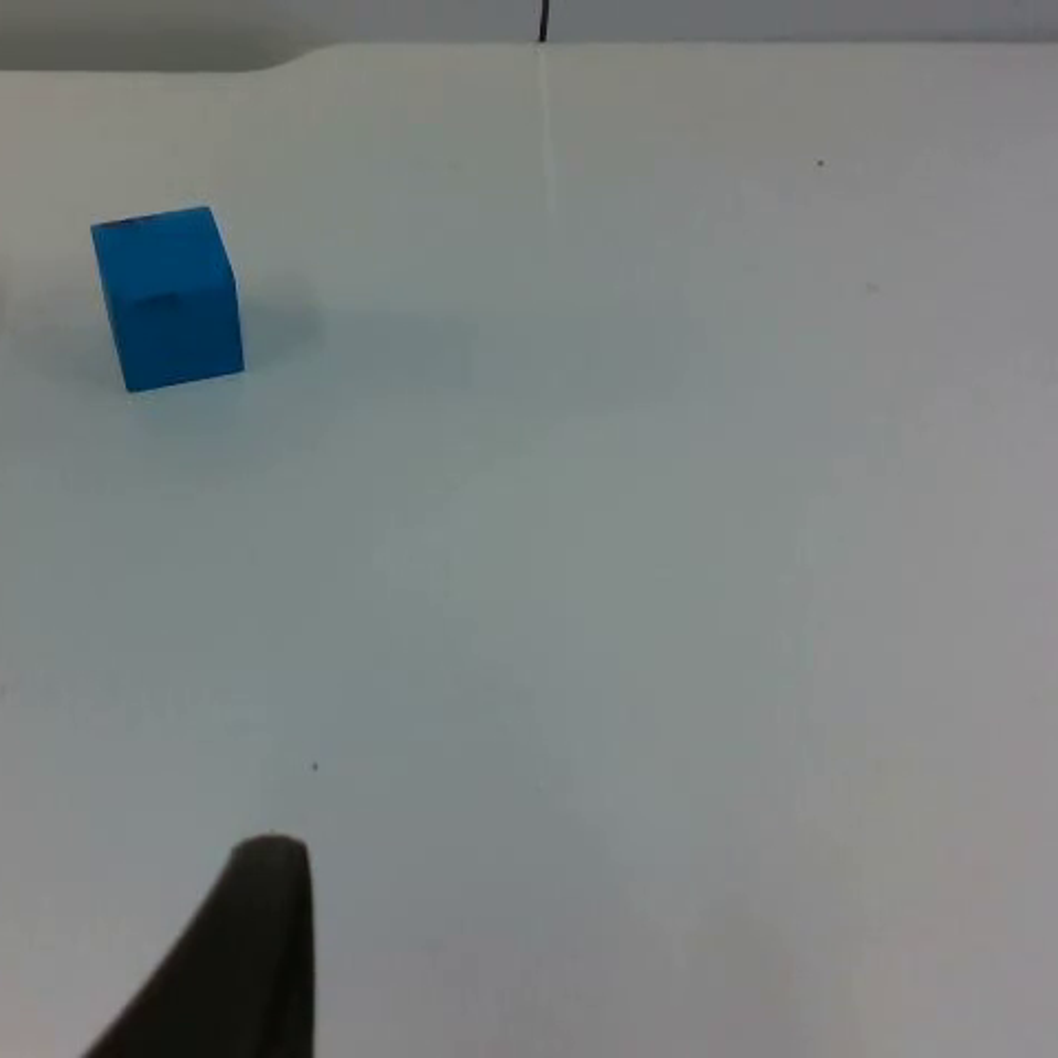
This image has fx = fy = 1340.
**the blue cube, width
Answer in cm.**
5.0

